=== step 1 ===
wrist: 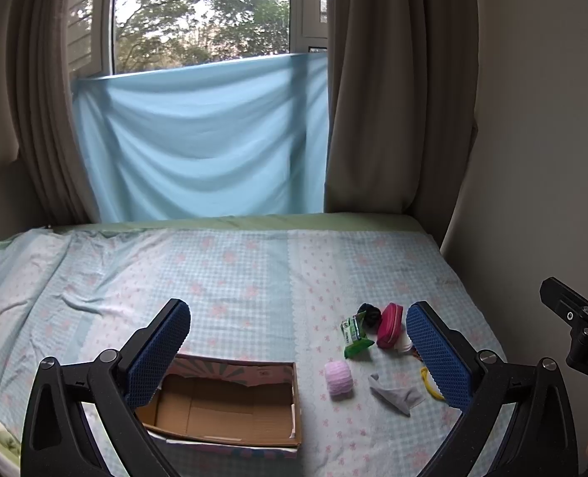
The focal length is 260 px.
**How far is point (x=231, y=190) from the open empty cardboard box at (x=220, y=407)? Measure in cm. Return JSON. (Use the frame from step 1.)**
{"answer_cm": 96.2}

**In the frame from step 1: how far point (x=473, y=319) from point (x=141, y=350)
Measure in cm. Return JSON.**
{"answer_cm": 77.5}

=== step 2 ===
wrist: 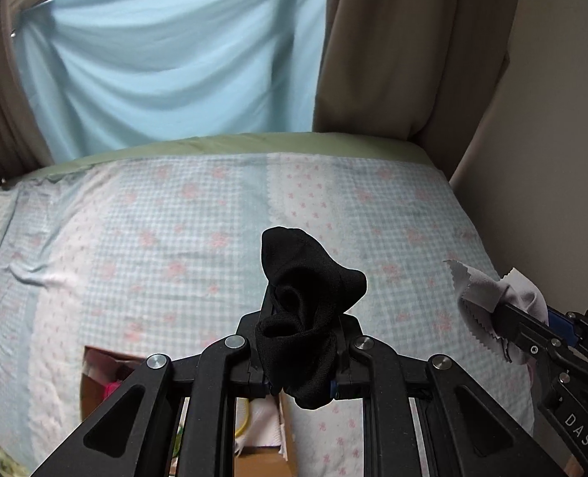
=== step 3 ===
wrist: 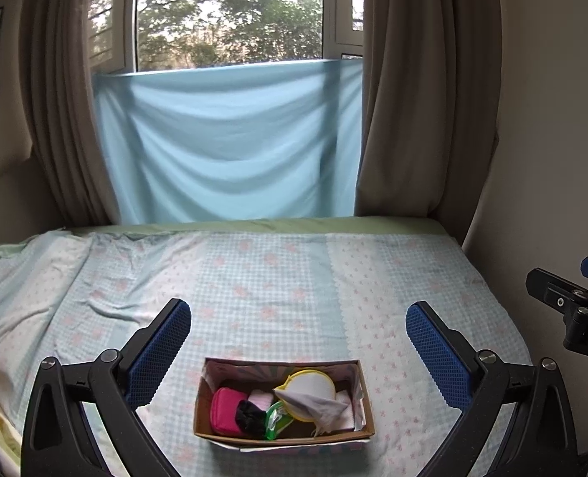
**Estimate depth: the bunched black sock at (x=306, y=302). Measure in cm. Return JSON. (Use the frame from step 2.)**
{"answer_cm": 9.2}

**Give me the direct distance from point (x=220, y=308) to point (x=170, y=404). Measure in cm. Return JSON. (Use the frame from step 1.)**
{"answer_cm": 30.0}

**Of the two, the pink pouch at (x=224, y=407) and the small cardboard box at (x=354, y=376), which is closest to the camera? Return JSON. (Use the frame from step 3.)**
{"answer": "pink pouch"}

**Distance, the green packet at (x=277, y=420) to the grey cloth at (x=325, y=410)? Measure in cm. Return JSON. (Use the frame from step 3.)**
{"answer_cm": 9.4}

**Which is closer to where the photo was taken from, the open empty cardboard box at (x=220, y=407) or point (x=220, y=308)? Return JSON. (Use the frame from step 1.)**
{"answer": "open empty cardboard box at (x=220, y=407)"}

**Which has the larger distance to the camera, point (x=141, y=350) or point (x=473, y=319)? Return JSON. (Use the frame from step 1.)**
{"answer": "point (x=473, y=319)"}

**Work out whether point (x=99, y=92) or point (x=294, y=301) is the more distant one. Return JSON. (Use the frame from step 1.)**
{"answer": "point (x=99, y=92)"}

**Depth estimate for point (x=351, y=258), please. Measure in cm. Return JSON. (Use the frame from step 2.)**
{"answer_cm": 51.8}

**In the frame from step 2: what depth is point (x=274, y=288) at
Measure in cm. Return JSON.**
{"answer_cm": 9.8}

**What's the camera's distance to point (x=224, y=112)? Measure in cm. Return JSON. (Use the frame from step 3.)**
{"answer_cm": 97.4}

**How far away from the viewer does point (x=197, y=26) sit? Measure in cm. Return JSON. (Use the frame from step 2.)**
{"answer_cm": 58.2}

